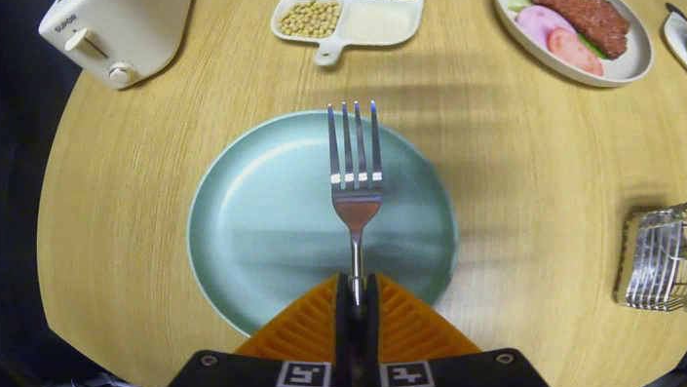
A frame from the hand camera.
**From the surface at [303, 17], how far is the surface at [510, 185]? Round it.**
29 centimetres

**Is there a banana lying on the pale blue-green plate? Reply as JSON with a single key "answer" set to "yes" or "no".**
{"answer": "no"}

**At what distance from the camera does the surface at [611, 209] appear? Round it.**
21 centimetres

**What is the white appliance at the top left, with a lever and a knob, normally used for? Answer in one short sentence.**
It is normally used for toasting slices of bread.

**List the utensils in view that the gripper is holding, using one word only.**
Fork

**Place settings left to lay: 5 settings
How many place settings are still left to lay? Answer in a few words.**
5 settings

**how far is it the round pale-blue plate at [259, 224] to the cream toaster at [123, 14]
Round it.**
28 centimetres

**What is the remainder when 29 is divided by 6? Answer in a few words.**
The remainder is 5

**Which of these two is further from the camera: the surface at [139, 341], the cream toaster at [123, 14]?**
The surface at [139, 341]

